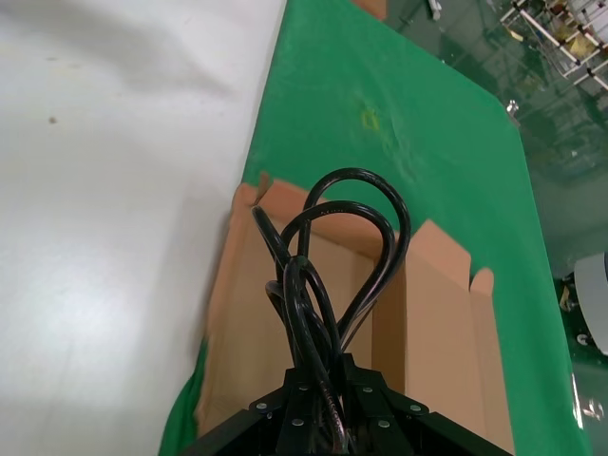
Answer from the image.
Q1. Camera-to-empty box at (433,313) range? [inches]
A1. 17.7

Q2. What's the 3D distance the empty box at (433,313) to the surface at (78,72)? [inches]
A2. 19.0

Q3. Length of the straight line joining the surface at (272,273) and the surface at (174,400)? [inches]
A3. 6.0

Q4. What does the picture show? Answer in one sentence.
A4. A black gripper holds a looped black cable above an open cardboard box on a green surface, next to a white surface.

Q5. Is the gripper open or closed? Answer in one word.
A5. Closed

